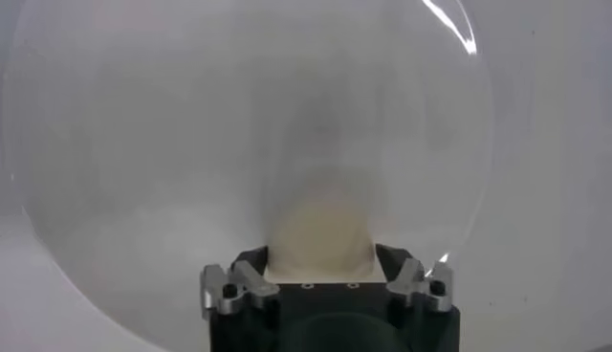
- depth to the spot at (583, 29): 0.281 m
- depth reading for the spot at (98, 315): 0.210 m
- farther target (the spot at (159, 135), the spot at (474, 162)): The spot at (474, 162)
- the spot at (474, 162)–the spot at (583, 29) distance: 0.172 m
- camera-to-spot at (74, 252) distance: 0.185 m
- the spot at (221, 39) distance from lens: 0.202 m
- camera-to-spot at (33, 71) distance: 0.166 m
